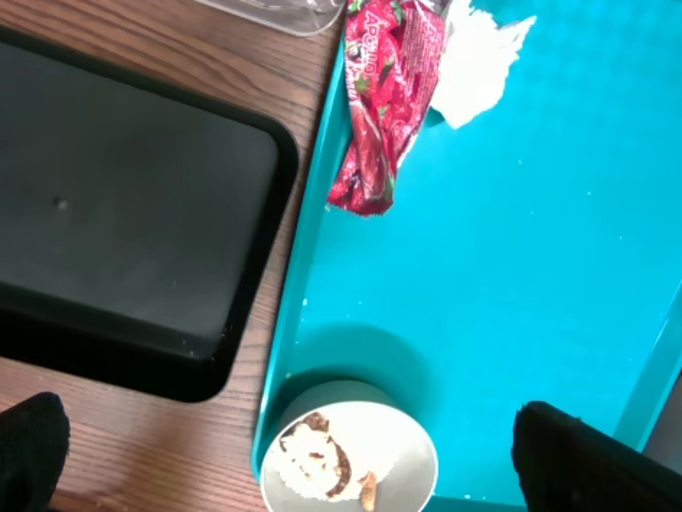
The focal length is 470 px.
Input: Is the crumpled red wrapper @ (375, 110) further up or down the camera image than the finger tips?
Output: Up
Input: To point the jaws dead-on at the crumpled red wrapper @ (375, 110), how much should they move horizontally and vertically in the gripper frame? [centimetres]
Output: Right: 4.8 centimetres, up: 2.8 centimetres
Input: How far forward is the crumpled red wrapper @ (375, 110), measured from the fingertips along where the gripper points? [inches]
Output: 8.2 inches
